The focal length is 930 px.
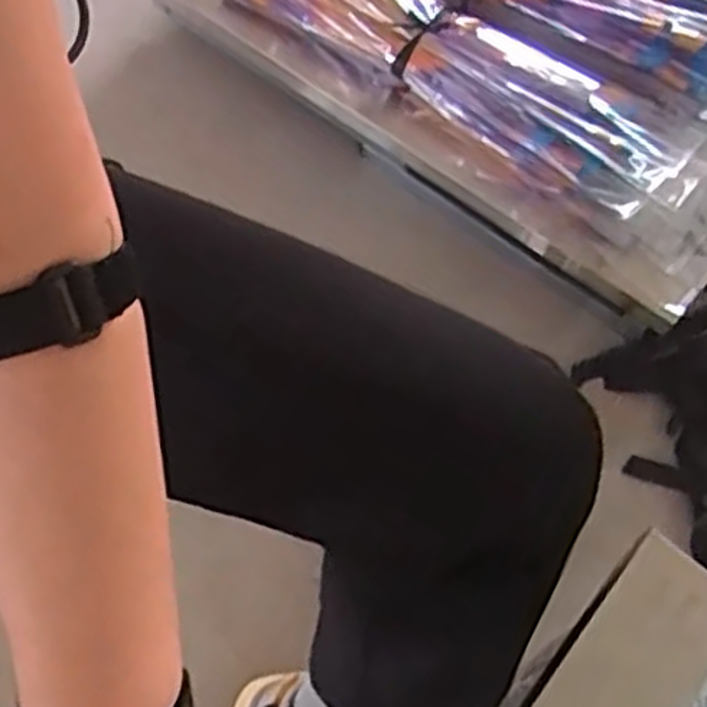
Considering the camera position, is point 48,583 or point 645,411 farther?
point 645,411

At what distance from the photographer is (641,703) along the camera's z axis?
1.535 feet

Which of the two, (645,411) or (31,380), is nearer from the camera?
(31,380)

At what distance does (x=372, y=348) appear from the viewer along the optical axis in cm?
47.6

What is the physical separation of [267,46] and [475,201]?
31.0cm

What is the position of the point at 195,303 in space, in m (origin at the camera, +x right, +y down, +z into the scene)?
(-0.080, -0.026, 0.467)

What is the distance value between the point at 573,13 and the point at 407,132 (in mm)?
227

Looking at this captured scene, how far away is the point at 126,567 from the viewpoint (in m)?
0.340

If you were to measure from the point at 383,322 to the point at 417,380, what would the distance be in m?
0.037

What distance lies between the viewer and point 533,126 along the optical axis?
0.970 m

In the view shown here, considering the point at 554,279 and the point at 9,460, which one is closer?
the point at 9,460

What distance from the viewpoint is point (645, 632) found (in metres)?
0.475

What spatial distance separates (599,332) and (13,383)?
0.834 meters

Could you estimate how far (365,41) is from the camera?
1.026m

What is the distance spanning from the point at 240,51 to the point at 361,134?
183mm

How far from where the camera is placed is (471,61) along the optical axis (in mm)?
1003

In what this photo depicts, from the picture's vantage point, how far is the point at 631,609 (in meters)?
0.477

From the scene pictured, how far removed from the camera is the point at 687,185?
0.919 m

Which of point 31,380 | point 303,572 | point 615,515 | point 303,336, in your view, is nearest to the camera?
point 31,380

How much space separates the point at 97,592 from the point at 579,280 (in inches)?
30.89

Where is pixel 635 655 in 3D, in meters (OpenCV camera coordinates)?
(0.136, 0.144, 0.472)

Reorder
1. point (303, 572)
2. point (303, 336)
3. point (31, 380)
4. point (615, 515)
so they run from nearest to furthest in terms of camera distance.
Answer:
point (31, 380) → point (303, 336) → point (303, 572) → point (615, 515)

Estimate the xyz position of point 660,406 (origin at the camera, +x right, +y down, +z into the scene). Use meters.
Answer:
(0.324, 0.053, 1.012)
